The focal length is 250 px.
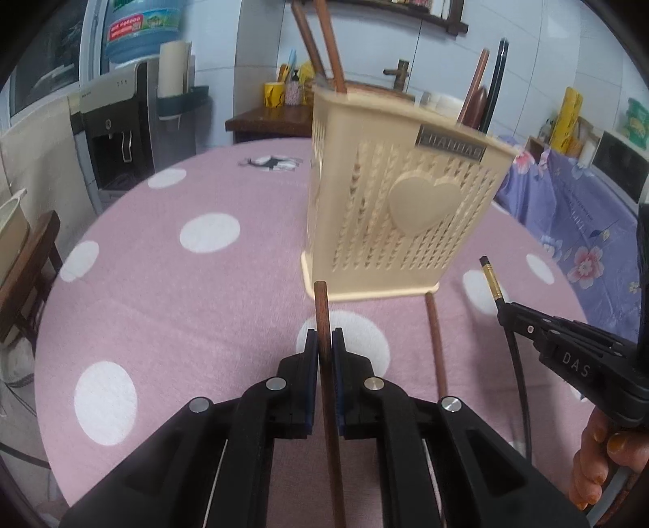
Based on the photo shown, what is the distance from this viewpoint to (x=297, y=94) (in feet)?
2.66

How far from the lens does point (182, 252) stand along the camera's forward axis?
0.738 ft

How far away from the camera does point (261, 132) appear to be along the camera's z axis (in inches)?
25.95

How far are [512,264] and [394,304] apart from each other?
0.23 meters

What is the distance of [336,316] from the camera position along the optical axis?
0.653 feet

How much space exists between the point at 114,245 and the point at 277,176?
0.835 ft

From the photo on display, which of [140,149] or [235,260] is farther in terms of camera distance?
[140,149]

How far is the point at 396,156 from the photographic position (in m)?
0.12

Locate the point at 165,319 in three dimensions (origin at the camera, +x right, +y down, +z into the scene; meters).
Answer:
(-0.131, 0.038, 0.171)

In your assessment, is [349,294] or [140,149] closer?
[349,294]

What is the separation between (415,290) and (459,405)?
16.9cm

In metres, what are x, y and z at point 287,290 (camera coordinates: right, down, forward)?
(-0.032, 0.015, 0.211)

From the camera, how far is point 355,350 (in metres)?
0.18

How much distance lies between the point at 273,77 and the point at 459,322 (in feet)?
3.72

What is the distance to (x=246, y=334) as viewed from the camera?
177 millimetres

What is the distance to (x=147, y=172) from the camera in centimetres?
56.4

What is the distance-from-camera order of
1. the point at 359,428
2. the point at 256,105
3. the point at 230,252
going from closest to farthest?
the point at 359,428, the point at 230,252, the point at 256,105
